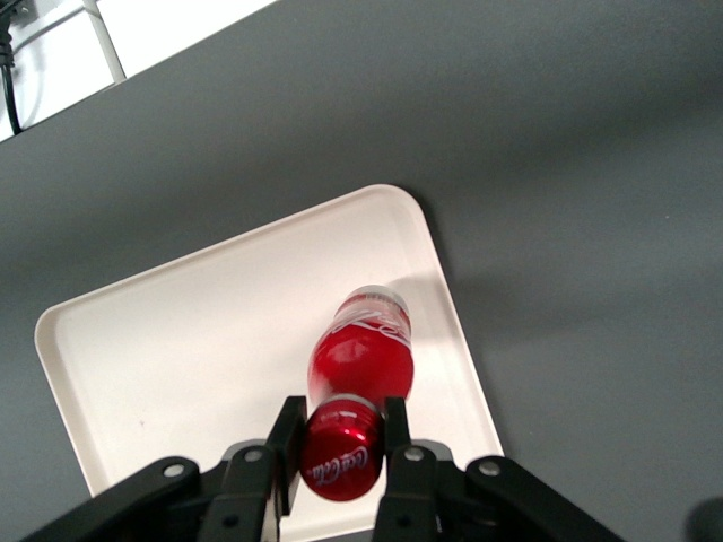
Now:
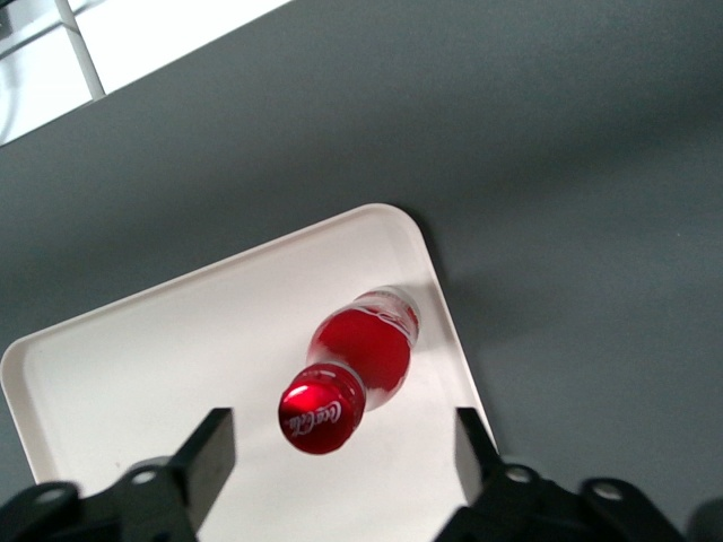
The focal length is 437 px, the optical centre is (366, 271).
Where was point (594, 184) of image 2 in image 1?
[589, 168]
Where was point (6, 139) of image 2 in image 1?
[33, 121]
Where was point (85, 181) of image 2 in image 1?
[108, 161]
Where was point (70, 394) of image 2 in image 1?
[97, 359]
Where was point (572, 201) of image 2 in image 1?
[566, 184]
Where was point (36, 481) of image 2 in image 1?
[69, 436]
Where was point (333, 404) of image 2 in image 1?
moved
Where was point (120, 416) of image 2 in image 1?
[143, 379]
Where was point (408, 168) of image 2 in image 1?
[411, 151]
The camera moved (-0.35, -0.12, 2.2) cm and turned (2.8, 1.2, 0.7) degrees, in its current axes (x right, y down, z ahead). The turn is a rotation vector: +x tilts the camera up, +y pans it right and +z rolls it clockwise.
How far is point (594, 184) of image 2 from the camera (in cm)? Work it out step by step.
In image 1: (589, 168)
Lens distortion: small
Without the rotation = (589, 168) rotated by (-2.8, -1.2, -0.7) degrees = (574, 189)
Parallax in x = 574 - 594 = -20 px
Pixels from centre = 574 - 366 = 208 px
Depth = (focal length · move right - pixels from centre · move ahead) / parallax = (437 · (-0.35) - 208 · 2.2) / (-20) = (-152.95 - 457.6) / (-20) = -610.55 / (-20) = 30.5 cm
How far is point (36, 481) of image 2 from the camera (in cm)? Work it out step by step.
In image 1: (69, 436)
Lens distortion: small
Without the rotation = (69, 436) rotated by (-2.8, -1.2, -0.7) degrees = (51, 467)
Parallax in x = 51 - 36 = 15 px
Pixels from centre = 51 - 366 = -315 px
Depth = (focal length · move right - pixels from centre · move ahead) / parallax = (437 · (-0.35) - (-315) · 2.2) / 15 = (-152.95 - (-693)) / 15 = 540.05 / 15 = 36.0 cm
